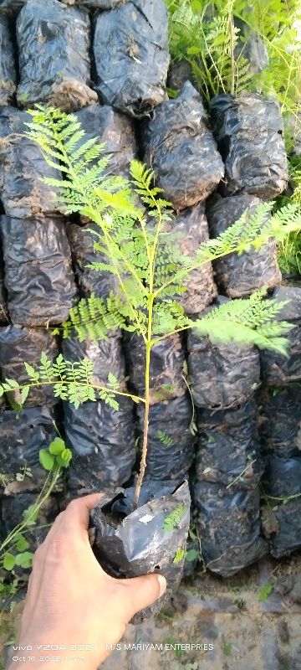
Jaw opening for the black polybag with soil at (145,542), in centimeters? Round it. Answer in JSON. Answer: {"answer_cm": 8}
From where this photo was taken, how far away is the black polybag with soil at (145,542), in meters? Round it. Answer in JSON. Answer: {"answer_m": 0.50}
